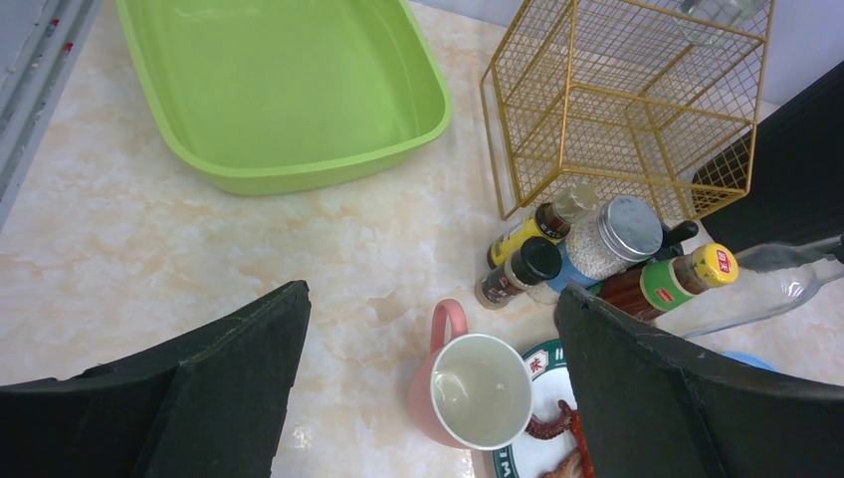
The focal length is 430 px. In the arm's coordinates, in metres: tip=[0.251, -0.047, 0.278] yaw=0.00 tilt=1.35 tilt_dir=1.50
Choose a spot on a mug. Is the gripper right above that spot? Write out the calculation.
Mug: at (470, 385)
Where the gripper would land: (337, 393)
Gap right in the picture ≈ 0.114 m
Gap up in the picture ≈ 0.008 m
Picture right, in the arm's axes = (cos(yaw), sin(yaw)) = (cos(0.00), sin(0.00)) = (1.000, 0.000)
Picture up, in the arm's axes = (-sin(yaw), cos(yaw)) = (0.000, 1.000)
Move = gap right × picture right + gap up × picture up = 0.114 × (1.000, 0.000) + 0.008 × (0.000, 1.000) = (0.114, 0.008) m
Goal = tip + move = (0.251, -0.047) + (0.114, 0.008) = (0.365, -0.039) m
Length of the move = √(0.114² + 0.008²) = 0.114 m
Lined up (within 0.02 m)? 0.114 ≥ 0.02, so no
